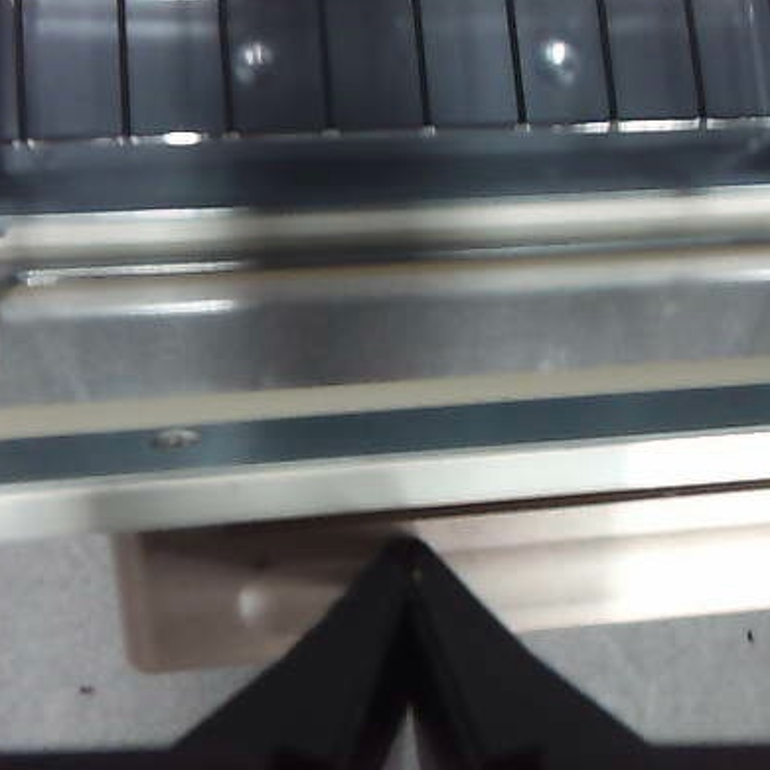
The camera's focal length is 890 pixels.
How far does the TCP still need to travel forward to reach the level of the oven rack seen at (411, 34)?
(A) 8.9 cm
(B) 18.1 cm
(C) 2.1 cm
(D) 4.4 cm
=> B
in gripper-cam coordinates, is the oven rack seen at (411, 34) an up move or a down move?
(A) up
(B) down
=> A
